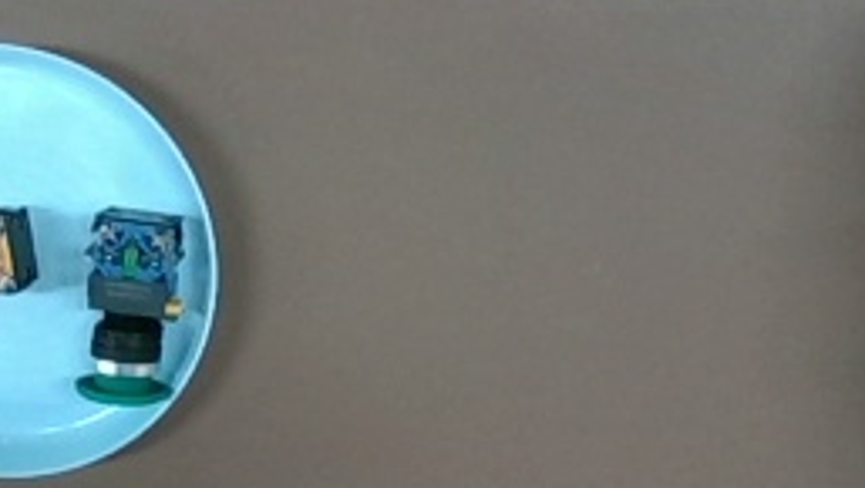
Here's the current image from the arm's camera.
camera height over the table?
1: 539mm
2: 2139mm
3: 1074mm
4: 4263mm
1: 539mm
